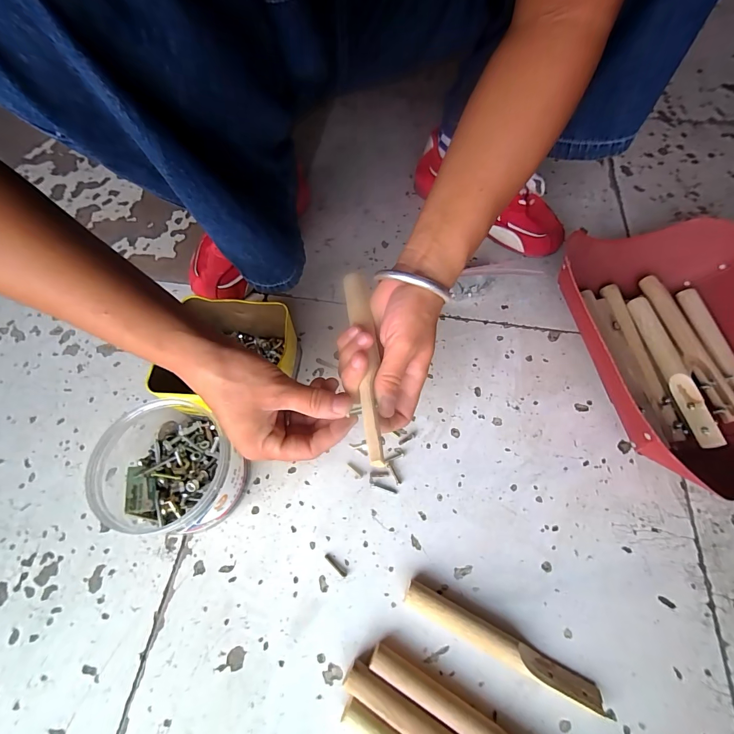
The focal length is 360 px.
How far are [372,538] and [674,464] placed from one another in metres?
0.27

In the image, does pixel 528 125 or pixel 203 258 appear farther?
pixel 203 258

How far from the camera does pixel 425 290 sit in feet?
0.88

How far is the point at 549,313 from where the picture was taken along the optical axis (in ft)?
1.55

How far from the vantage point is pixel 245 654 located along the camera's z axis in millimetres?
315

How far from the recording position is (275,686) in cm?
30.4

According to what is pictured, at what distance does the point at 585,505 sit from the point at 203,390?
37.9 cm

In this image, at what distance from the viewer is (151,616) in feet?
1.08

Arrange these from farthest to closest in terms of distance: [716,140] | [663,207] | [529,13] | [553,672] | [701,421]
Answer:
1. [716,140]
2. [663,207]
3. [701,421]
4. [553,672]
5. [529,13]

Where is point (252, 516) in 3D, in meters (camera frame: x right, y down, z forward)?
(-0.117, 0.153, 0.365)

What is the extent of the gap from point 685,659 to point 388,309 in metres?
0.40

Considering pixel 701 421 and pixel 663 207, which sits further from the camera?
pixel 663 207

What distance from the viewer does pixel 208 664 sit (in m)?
0.31

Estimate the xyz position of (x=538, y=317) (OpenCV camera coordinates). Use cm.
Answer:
(22.5, -6.6, 47.0)

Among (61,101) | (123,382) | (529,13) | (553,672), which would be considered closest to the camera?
(61,101)

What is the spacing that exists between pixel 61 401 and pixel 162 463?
17.4 cm

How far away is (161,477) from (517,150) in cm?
42.8

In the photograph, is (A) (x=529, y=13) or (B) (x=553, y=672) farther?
(B) (x=553, y=672)

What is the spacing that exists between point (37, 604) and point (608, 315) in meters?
0.67

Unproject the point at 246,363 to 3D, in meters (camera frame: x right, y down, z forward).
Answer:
(-0.082, -0.002, 0.244)

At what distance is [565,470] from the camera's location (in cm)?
38.2

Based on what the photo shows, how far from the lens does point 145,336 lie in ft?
0.77

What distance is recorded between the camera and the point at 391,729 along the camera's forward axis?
27.8cm
